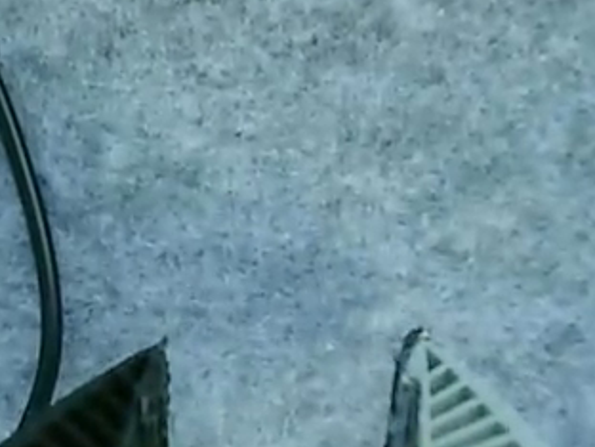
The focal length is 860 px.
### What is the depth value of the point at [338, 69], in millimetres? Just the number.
139

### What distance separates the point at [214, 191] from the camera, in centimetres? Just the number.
13.9

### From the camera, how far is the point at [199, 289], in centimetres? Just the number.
13.8

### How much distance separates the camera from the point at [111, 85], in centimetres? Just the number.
13.9

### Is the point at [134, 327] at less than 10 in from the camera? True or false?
True

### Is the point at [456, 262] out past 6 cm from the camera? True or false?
True

